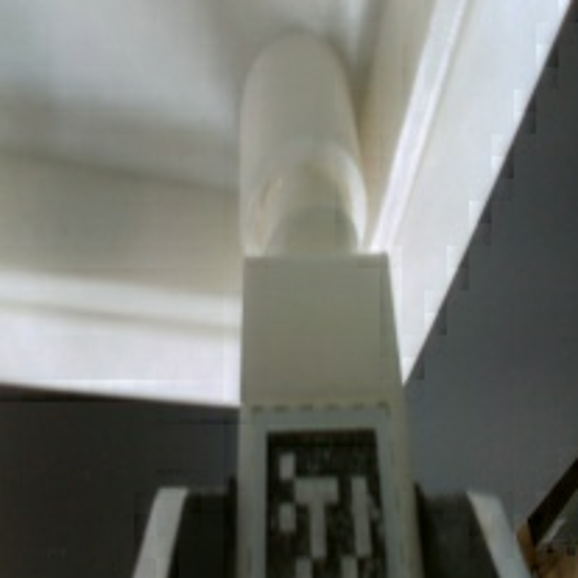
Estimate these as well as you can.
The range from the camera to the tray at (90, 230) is thirteen centimetres.
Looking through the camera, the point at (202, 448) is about twenty-two centimetres away.
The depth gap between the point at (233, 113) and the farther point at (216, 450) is nine centimetres.
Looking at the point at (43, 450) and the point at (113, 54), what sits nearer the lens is the point at (113, 54).
